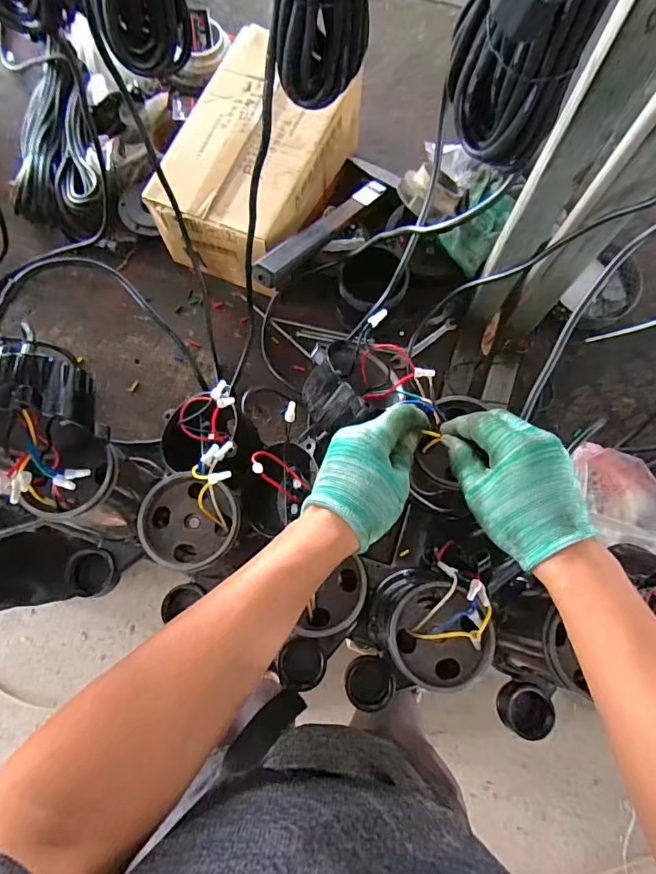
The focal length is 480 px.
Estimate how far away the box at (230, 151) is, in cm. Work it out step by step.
Opposite edges: (361, 68), (231, 283)
Real span ≈ 35.7 cm
Span in the image = √((361 - 231)² + (283 - 68)²) = 251 px
Distance = focal length × real span / span in the image = 480 × 35.7 / 251 = 68.3 cm
